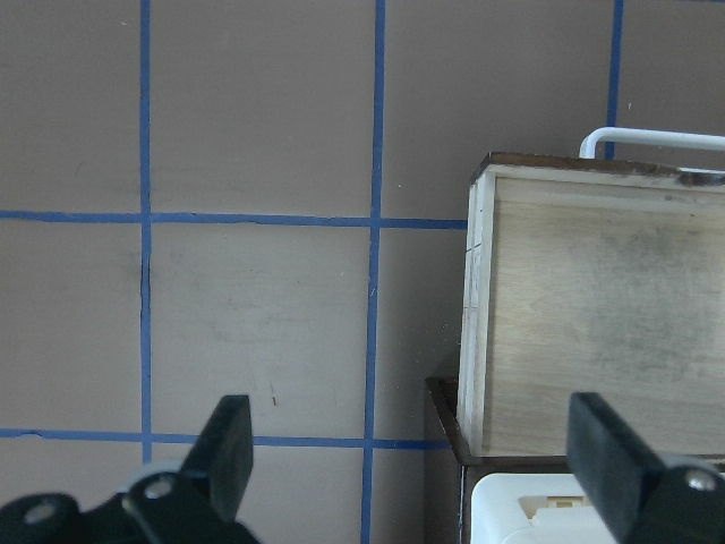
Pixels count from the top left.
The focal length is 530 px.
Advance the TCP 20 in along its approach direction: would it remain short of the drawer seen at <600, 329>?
no

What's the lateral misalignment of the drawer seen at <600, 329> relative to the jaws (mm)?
right: 173

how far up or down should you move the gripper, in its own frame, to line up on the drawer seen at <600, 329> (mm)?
down: 67

